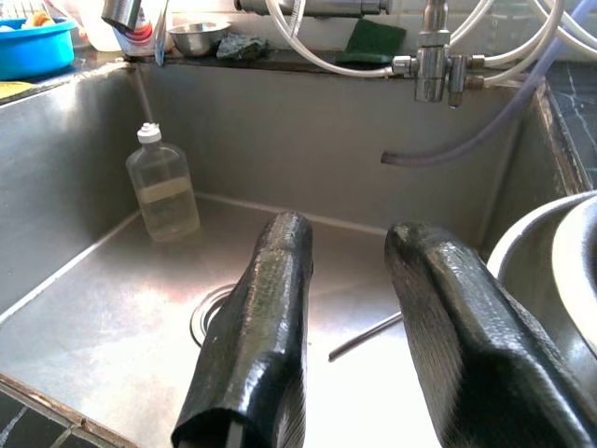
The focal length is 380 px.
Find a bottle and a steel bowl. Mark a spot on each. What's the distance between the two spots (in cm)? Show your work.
Bottle: at (159, 168), depth ≈ 49.1 cm
Steel bowl: at (196, 39), depth ≈ 48.2 cm
Gap in the image plane ≈ 17.2 cm
Depth gap = 49.1 - 48.2 = 0.9 cm
Straight-line distance = sqrt(gap in the image plane^2 + depth gap^2) = sqrt(17.2^2 + 0.9^2) = 17.2 cm
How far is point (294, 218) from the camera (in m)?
0.09
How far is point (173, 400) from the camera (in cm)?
35.5
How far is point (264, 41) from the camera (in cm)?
47.7
